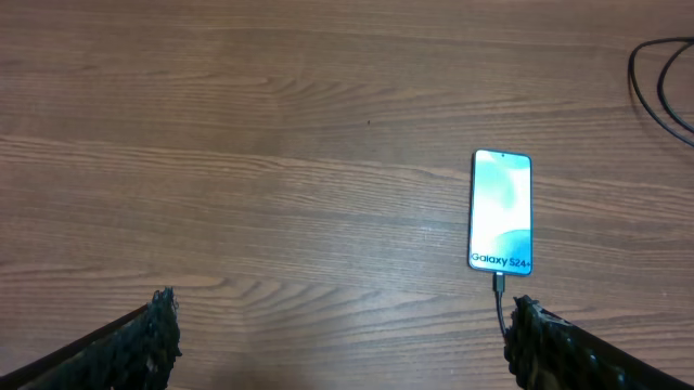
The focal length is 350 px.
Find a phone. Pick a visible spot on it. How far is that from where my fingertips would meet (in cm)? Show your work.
Where the fingertips would meet: at (344, 320), depth ≈ 9.5 cm
Phone: at (500, 254), depth ≈ 42.5 cm
Forward = object depth - fingertip depth = 42.5 - 9.5 = 33.0 cm
Right of the fingertips ≈ 18.6 cm
Down from the fingertips ≈ 3.7 cm
Distance = √(forward² + right² + down²) = √(33.0² + 18.6² + 3.7²) = 38.1 cm
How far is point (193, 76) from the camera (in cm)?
50.6
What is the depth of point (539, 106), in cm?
49.6
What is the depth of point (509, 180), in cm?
45.2
